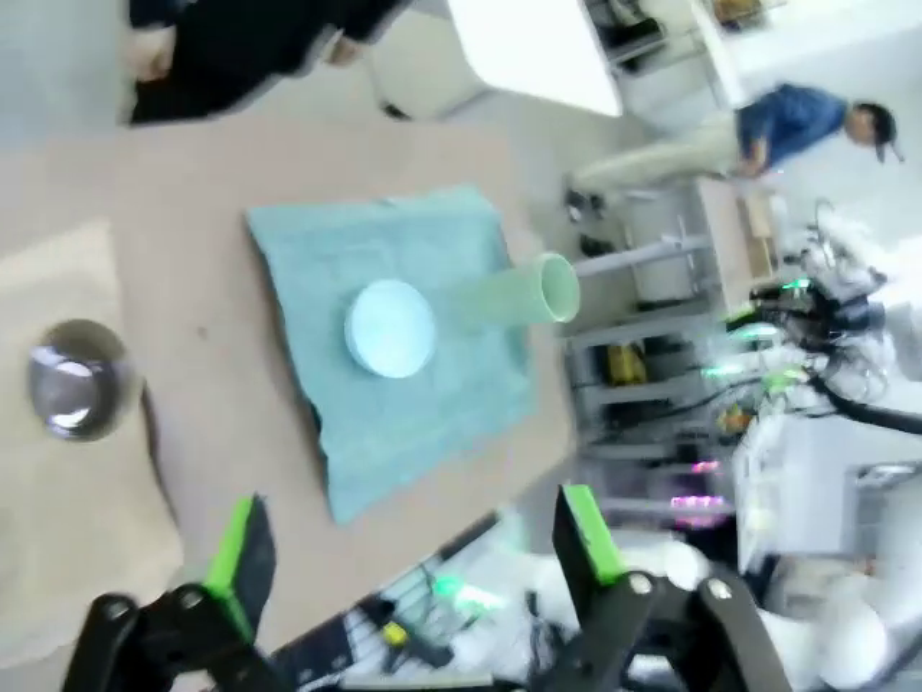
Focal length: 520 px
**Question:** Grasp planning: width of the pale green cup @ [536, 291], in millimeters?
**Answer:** About 71 mm

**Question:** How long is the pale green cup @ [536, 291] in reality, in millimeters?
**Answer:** About 180 mm

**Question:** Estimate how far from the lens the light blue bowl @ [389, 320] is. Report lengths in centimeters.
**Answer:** About 59.7 cm

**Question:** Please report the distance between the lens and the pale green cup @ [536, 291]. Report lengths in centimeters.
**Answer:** About 62.2 cm

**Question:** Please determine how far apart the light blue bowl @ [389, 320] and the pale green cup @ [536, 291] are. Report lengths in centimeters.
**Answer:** About 17.9 cm

